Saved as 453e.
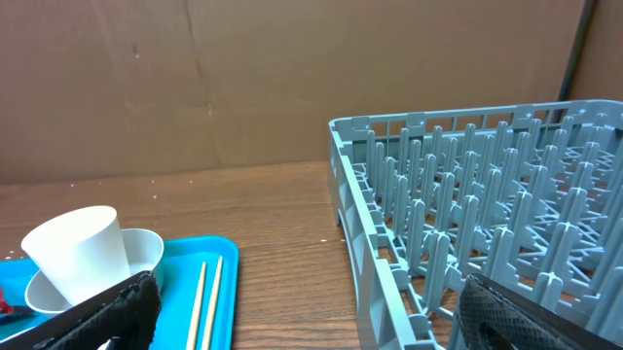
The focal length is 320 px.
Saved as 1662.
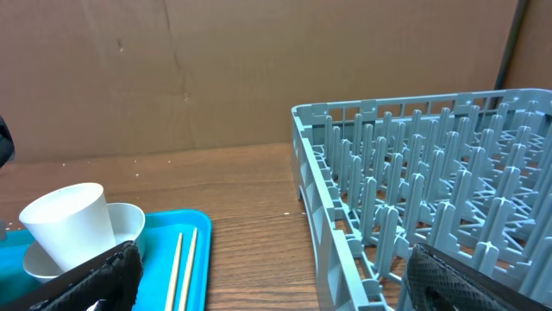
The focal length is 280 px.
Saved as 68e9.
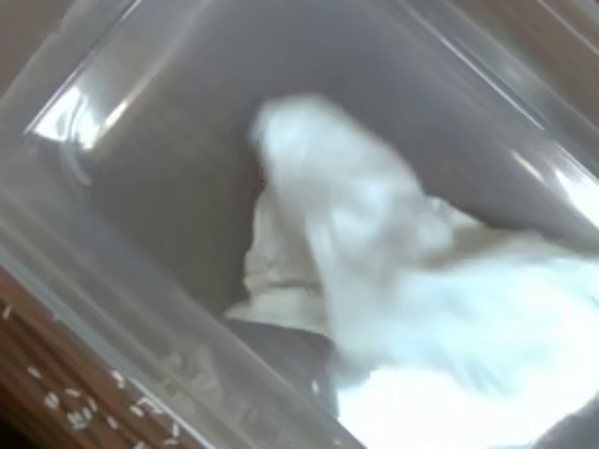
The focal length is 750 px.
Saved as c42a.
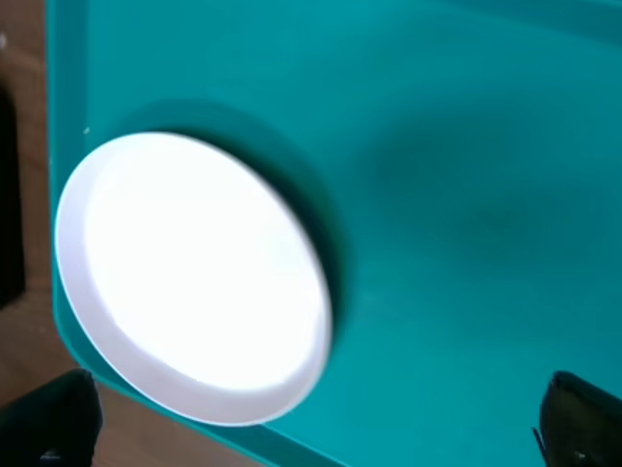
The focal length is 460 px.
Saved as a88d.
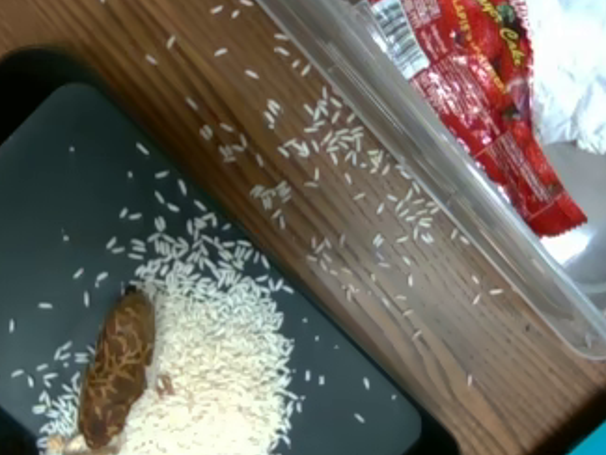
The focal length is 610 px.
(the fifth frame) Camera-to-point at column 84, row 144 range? Its depth is about 288 millimetres.
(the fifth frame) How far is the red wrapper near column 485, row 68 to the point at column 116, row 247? My estimate is 186 millimetres.
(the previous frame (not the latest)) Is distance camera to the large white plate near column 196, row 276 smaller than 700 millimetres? Yes
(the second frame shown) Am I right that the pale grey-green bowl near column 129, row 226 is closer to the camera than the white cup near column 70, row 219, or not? No
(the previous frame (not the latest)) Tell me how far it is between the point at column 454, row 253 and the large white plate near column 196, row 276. Looks like 161 millimetres.
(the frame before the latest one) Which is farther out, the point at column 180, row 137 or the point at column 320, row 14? That would be the point at column 180, row 137.
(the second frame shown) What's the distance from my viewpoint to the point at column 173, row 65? Maybe 554 millimetres.
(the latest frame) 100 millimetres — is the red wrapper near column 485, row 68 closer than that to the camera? No
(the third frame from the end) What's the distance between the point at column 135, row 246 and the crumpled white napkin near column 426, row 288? roughly 133 millimetres
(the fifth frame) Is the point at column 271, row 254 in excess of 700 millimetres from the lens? No
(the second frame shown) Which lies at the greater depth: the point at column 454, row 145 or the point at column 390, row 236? The point at column 454, row 145, it's more distant.
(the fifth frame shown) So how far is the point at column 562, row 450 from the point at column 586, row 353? Around 57 millimetres.
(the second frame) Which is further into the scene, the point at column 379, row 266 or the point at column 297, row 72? The point at column 297, row 72, by depth.
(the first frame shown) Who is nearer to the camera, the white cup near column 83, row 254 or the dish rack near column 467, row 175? The white cup is closest.
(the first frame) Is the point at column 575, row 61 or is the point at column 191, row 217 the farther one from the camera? the point at column 575, row 61
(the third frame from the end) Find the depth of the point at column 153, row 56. Estimated at 347 millimetres.
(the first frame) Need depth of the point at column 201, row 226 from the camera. It's about 457 millimetres away.
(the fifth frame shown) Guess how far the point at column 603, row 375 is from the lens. Looks like 312 millimetres.
